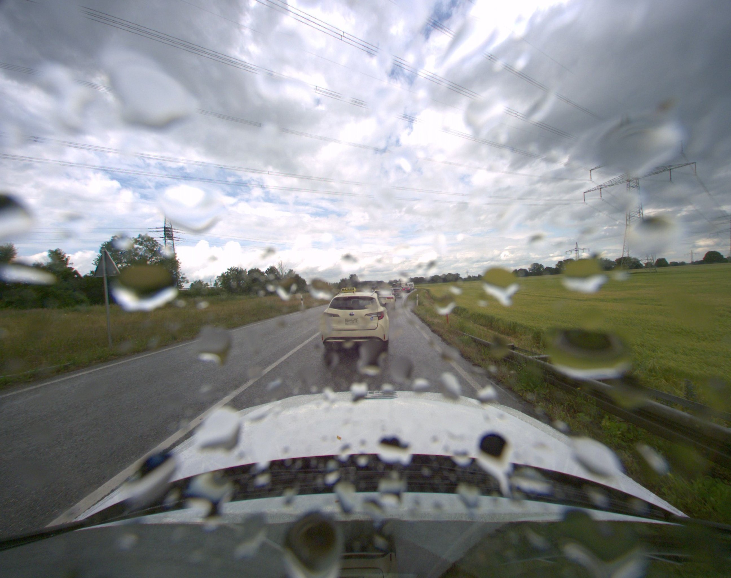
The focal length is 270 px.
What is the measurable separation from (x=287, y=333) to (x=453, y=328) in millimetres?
5684

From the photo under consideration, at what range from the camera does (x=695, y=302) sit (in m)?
18.4

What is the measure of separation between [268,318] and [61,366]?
32.4ft

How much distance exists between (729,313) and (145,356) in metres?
24.2

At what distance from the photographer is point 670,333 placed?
10.1 metres

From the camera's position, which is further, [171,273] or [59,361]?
[171,273]

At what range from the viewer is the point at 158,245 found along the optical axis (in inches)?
2025

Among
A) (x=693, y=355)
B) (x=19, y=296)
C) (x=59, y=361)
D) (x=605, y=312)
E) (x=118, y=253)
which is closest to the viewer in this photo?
(x=59, y=361)

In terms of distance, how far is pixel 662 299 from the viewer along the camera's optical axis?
2149 centimetres

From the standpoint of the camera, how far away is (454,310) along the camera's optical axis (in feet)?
79.8

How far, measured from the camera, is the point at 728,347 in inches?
308

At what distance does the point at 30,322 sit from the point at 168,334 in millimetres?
16018

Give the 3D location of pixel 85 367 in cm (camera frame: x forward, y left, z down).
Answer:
(580, 605, 168)

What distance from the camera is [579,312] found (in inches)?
659

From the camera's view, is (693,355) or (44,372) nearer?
(44,372)

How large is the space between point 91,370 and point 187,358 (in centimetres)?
159

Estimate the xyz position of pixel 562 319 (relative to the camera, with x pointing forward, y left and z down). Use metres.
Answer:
(14.13, -9.93, 1.66)

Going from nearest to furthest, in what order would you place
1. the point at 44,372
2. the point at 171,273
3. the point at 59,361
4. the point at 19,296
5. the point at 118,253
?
the point at 44,372
the point at 59,361
the point at 19,296
the point at 118,253
the point at 171,273

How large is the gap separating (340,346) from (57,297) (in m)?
42.6

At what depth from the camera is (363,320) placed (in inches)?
253

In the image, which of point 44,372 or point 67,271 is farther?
point 67,271

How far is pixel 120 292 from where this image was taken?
159 feet

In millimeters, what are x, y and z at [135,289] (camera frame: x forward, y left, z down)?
(48367, 41549, 457)
